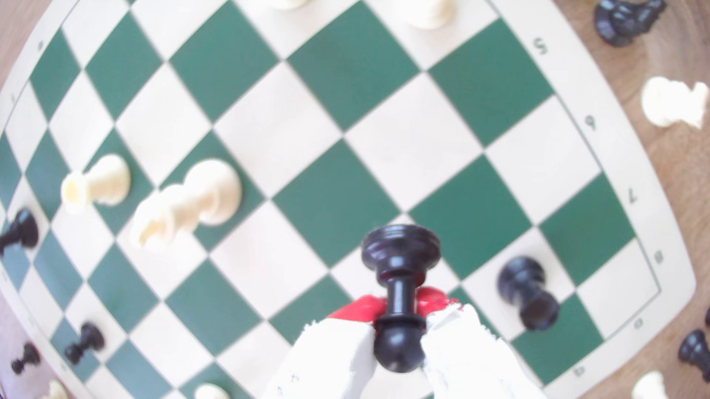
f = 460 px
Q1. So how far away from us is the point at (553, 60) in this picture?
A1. 15.6 centimeters

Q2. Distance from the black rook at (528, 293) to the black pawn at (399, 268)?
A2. 7.2 centimeters

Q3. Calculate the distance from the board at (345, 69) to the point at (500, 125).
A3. 6.1 centimeters

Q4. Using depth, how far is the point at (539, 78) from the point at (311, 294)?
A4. 12.6 centimeters

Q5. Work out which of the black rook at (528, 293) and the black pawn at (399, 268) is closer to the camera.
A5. The black pawn

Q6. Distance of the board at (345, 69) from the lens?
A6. 16.1 centimeters

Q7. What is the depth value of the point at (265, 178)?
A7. 17.2 centimeters

